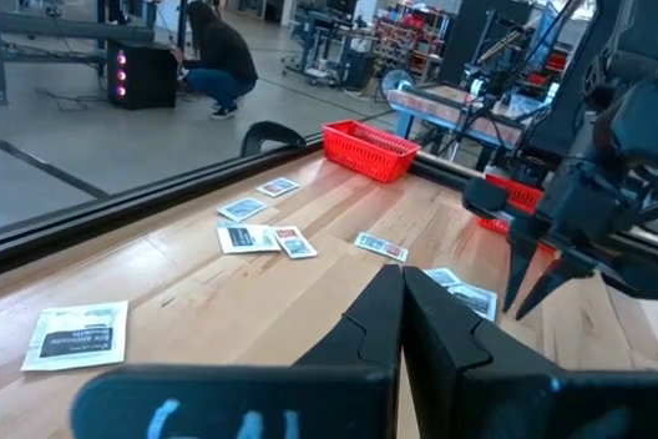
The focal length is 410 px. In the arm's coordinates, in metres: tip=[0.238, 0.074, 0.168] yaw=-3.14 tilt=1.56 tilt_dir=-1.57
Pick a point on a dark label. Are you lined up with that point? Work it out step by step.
Dark label: pixel (90, 339)
Spot straight below the gripper: below the picture
Gap right in the picture ≈ -0.158 m
Gap up in the picture ≈ 0.117 m
Picture right, in the arm's axes = (cos(yaw), sin(yaw)) = (cos(-3.14), sin(-3.14)) = (-1.000, -0.002)
Picture up, in the arm's axes = (-sin(yaw), cos(yaw)) = (0.002, -1.000)
Move = gap right × picture right + gap up × picture up = -0.158 × (-1.000, -0.002) + 0.117 × (0.002, -1.000) = (0.158, -0.117) m
Target = tip + move = (0.238, 0.074) + (0.158, -0.117) = (0.396, -0.043) m
Distance to move = √(0.158² + (-0.117)²) = 0.197 m
Lined up (within 0.02 m)? 0.197 ≥ 0.02, so no
